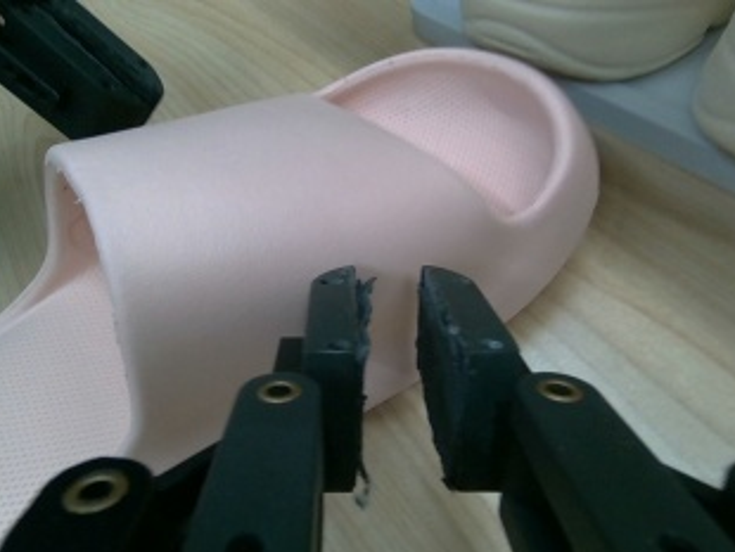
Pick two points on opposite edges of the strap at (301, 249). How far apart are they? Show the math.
True span ~ 7.0 cm
Endpoints: (115, 306), (478, 197)
Apparent span = sqrt((478 - 115)**2 + (306 - 197)**2) = 379 px
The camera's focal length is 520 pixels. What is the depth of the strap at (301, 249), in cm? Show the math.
Depth = focal length * true span / apparent span = 520 * 7.0 / 379 = 9.6 cm
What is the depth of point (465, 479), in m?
0.079
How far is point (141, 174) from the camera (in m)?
0.105
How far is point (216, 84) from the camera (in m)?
0.251
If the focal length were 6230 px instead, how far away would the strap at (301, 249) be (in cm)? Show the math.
Depth = focal length * true span / apparent span = 6230 * 7.0 / 379 = 115.1 cm
